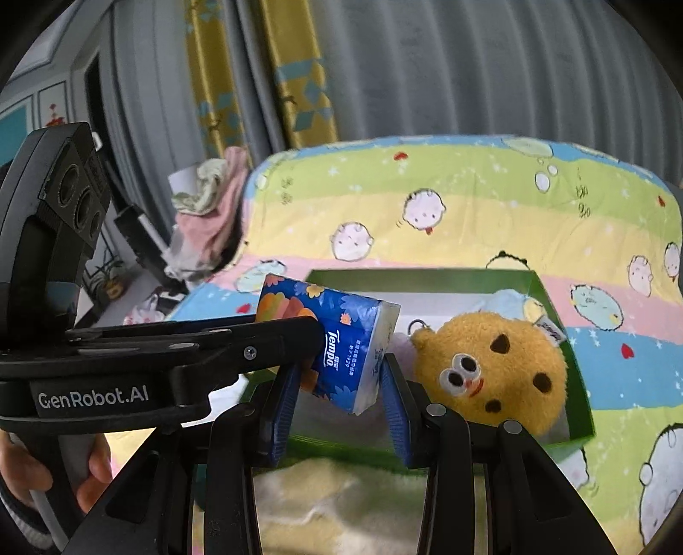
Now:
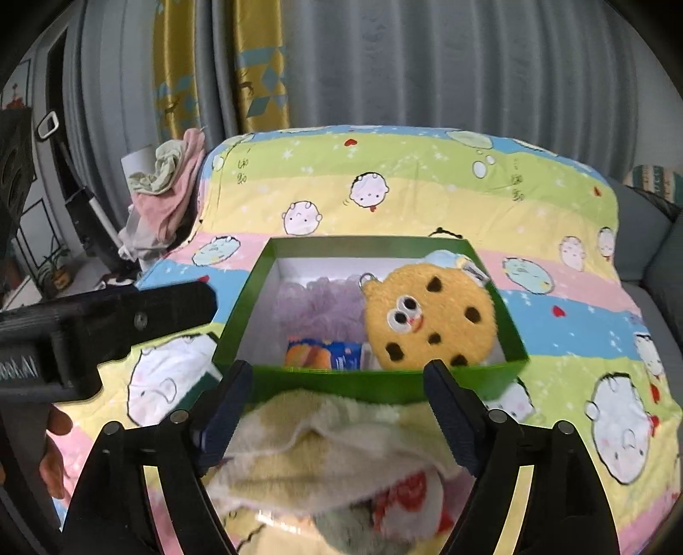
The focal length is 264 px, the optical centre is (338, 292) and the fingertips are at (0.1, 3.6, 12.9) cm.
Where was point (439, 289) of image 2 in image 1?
[505, 350]
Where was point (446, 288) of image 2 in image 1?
[514, 349]
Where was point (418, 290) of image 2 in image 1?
[480, 349]
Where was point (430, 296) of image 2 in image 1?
[493, 357]
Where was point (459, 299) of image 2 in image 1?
[529, 363]
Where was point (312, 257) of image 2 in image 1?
[360, 291]
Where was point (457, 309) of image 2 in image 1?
[525, 375]
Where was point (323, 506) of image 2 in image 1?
out of view
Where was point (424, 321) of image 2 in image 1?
[483, 386]
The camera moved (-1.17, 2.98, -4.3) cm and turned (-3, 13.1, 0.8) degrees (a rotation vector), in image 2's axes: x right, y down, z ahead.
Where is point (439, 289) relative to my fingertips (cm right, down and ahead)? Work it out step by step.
Same point in image 1: (505, 350)
Lens distortion: too large to triangulate
Depth by eye ~ 20.9 cm
Right of the camera ~ 8.4 cm
Down from the camera ~ -0.2 cm
Offset = (right, down, depth) - fingertips = (8.4, -0.2, 20.9) - (0.1, 3.6, 12.9) = (8.3, -3.8, 8.0) cm
Would closing now pinch that exact spot? no
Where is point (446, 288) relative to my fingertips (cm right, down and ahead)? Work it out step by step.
Same point in image 1: (514, 349)
Lens distortion: too large to triangulate
Depth by eye ~ 20.6 cm
Right of the camera ~ 8.9 cm
Down from the camera ~ -0.3 cm
Offset = (right, down, depth) - fingertips = (8.9, -0.3, 20.6) - (0.1, 3.6, 12.9) = (8.8, -3.9, 7.7) cm
Would closing now pinch that exact spot? no
